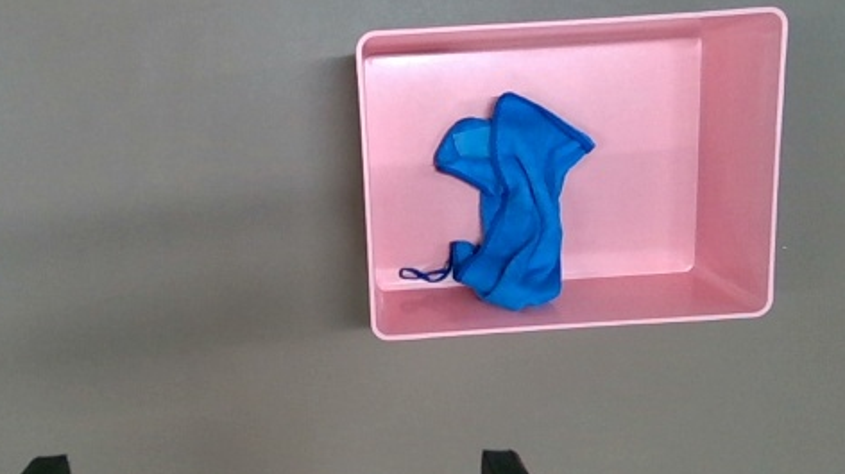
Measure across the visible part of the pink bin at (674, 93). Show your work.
True size ≈ 32.7 cm
Edges: (366, 186), (777, 162)
Size in the image = √((777 − 366)² + (186 − 162)²) = 412 px
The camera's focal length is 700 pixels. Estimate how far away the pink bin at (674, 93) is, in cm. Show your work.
Distance from the camera = focal length × true size / size in the image = 700 × 32.7 / 412 = 55.6 cm
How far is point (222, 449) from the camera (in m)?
0.681
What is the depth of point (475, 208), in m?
0.633
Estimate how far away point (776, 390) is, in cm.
66.5
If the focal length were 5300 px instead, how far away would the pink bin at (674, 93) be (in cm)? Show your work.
Distance from the camera = focal length × true size / size in the image = 5300 × 32.7 / 412 = 420.7 cm
